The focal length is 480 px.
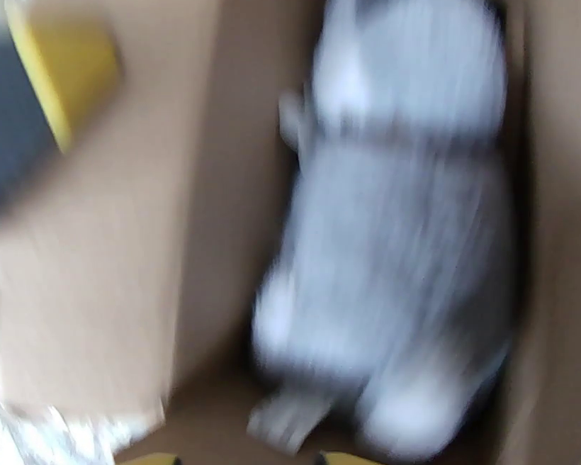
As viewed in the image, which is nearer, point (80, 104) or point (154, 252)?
point (80, 104)

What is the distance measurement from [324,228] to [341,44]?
82mm

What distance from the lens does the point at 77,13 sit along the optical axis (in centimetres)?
12.7

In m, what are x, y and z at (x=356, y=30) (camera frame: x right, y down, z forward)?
(0.030, -0.088, 0.195)

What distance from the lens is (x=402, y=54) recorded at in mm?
188

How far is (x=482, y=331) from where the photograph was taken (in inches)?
6.75

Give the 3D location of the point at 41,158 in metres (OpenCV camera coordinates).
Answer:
(-0.065, -0.019, 0.112)

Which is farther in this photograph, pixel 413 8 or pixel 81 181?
pixel 413 8

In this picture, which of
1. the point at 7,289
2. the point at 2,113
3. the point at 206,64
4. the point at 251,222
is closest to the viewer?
the point at 2,113

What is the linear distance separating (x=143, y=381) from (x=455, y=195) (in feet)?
0.45

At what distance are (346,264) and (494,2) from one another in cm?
15.7

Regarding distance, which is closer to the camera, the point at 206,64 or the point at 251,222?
the point at 206,64

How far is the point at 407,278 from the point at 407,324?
1.7cm

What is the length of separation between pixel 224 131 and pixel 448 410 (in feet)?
0.45

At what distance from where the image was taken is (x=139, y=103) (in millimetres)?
144

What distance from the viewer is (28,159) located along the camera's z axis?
10.9cm

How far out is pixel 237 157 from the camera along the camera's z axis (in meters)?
0.19

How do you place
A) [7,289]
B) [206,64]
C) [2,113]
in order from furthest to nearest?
[206,64] → [7,289] → [2,113]

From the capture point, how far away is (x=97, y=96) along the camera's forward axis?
0.13 m

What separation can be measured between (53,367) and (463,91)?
19.2 cm

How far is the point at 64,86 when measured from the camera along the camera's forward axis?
0.11 m

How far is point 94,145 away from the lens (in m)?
0.14

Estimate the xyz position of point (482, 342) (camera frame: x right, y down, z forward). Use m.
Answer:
(0.075, 0.043, 0.171)
